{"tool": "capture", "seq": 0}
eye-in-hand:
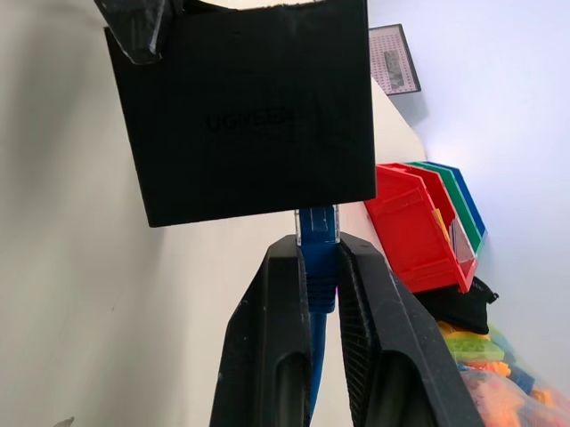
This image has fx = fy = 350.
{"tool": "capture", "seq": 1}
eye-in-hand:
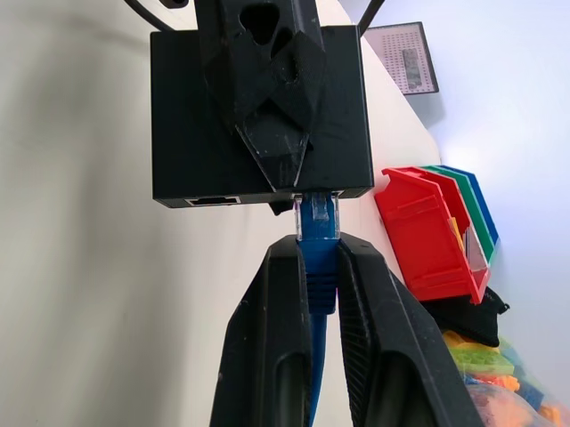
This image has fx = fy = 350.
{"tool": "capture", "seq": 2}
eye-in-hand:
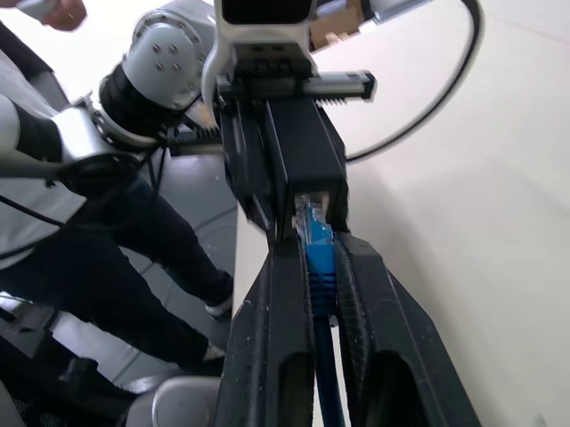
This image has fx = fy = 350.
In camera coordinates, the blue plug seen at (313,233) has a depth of 9.2 centimeters.
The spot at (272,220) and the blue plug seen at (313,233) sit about 2.9 centimeters from each other.
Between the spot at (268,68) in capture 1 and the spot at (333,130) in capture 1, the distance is 2.2 centimeters.
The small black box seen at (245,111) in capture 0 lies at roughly 8.2 centimeters from the camera.
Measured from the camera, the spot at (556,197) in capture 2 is 26.0 centimeters away.
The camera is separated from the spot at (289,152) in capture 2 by 11.5 centimeters.
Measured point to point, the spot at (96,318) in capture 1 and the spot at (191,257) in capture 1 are 6.1 centimeters apart.
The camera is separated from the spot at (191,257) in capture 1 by 20.1 centimeters.
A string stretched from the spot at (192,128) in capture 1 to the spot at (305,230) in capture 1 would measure 3.9 centimeters.
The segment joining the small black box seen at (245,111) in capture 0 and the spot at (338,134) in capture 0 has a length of 2.3 centimeters.
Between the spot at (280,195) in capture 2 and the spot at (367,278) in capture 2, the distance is 5.1 centimeters.
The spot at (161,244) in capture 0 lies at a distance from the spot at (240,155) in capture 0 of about 13.4 centimeters.
